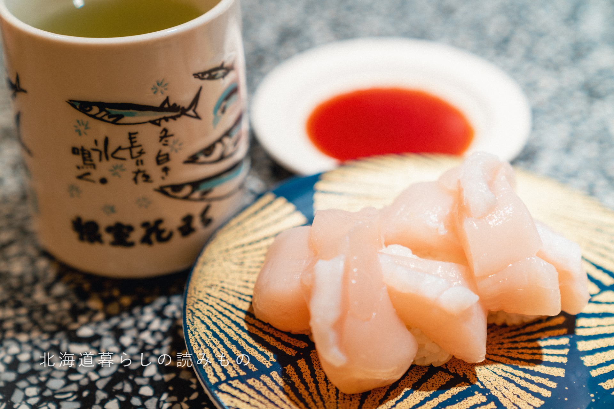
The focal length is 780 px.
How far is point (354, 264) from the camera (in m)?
0.19
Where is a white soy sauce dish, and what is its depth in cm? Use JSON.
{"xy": [386, 69], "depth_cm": 32.4}
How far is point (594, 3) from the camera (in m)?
0.38
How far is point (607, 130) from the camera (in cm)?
30.2
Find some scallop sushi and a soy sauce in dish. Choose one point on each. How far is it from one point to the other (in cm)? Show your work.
Scallop sushi: pixel (354, 307), depth ≈ 18.5 cm
Soy sauce in dish: pixel (388, 124), depth ≈ 30.0 cm
Offset across the image ≈ 5.9 cm
Depth offset = 30.0 − 18.5 = 11.5 cm
Distance = √(offset across the image² + depth offset²) = √(5.9² + 11.5²) = 12.9 cm
